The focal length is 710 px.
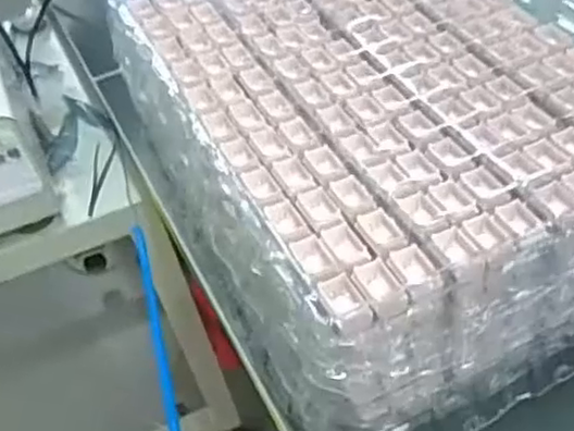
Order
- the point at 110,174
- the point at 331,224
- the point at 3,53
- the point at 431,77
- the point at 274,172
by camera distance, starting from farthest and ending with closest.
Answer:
the point at 3,53 > the point at 110,174 > the point at 431,77 > the point at 274,172 > the point at 331,224

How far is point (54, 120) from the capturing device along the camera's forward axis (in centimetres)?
101.6

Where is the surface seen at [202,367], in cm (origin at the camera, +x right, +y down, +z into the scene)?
(-13.1, 24.2, 112.8)

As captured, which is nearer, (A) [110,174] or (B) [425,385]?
(B) [425,385]

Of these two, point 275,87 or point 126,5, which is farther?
point 126,5

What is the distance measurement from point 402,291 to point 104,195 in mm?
532

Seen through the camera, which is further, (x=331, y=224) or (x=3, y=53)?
(x=3, y=53)

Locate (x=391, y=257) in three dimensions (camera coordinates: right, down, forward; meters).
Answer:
(0.066, 0.026, 0.436)

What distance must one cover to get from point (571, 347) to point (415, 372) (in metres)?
0.129

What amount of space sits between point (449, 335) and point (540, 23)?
32.0cm

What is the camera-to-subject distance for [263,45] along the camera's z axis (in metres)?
0.648

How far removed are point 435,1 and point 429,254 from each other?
0.323 m

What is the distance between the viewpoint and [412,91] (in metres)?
0.569

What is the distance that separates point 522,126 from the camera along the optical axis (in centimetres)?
51.2

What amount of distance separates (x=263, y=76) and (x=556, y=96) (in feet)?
0.785

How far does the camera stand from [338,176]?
504mm

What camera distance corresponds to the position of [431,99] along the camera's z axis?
557 mm

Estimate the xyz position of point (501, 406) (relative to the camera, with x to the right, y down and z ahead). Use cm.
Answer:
(15.3, 13.5, 48.0)

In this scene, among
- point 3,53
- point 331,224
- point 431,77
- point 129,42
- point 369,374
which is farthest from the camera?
point 3,53

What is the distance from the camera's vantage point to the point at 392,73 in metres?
0.592

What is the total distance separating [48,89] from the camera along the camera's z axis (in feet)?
3.485

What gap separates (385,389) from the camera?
17.16 inches

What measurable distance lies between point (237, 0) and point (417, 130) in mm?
269
